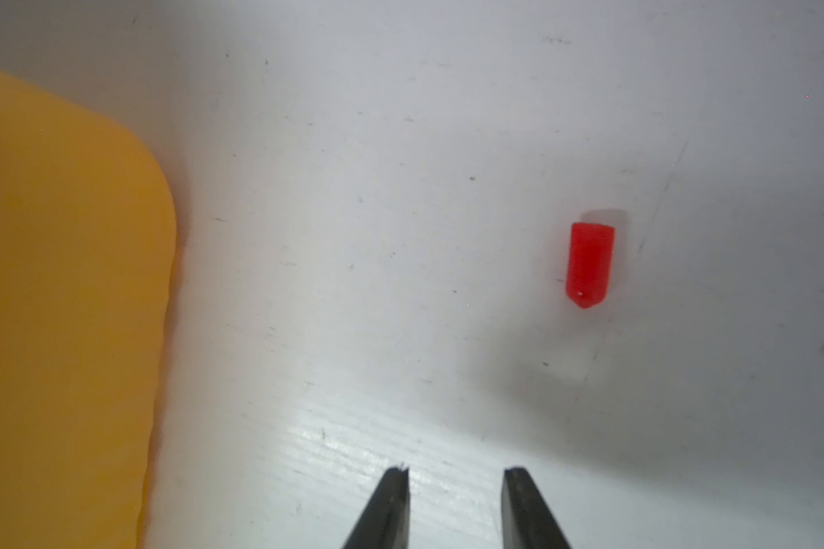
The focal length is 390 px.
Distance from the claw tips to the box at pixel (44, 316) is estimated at 4.4 inches.
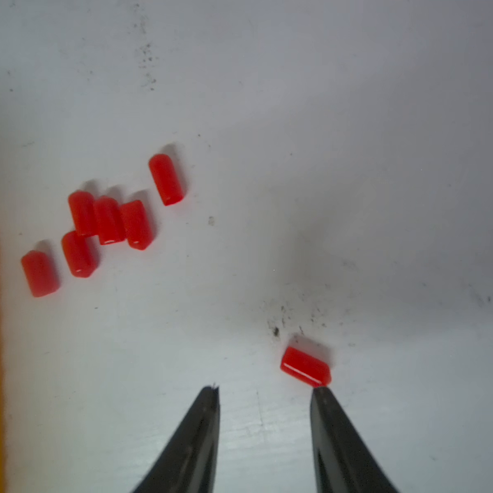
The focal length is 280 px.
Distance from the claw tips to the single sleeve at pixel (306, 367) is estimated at 1.8 inches.
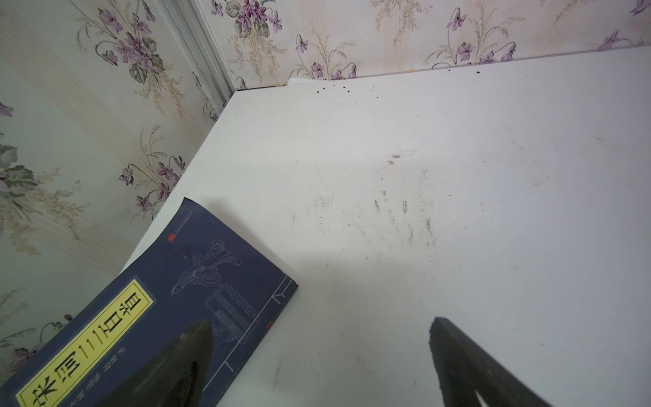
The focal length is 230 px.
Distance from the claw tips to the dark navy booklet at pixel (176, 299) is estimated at 5.8 inches.
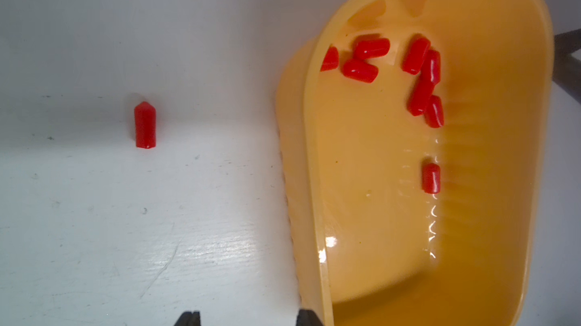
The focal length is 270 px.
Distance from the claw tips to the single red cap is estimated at 4.4 inches.
